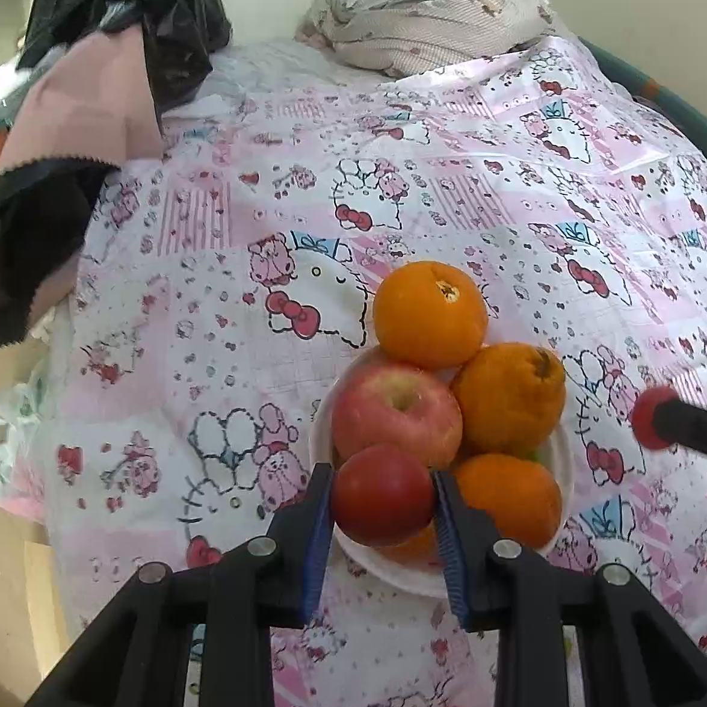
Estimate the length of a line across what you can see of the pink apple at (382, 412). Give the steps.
Real span ≈ 7.9 cm
Opposite edges: (331, 409), (462, 418)
Span in pixels = √((462 - 331)² + (418 - 409)²) = 131 px
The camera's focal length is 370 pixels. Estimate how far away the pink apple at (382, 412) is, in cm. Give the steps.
Depth = focal length × real span / span in pixels = 370 × 7.9 / 131 = 22.3 cm
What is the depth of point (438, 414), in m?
0.22
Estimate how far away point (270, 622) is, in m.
0.07
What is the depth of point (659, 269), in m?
0.41
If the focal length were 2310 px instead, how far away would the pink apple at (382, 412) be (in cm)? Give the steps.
Depth = focal length × real span / span in pixels = 2310 × 7.9 / 131 = 139.3 cm
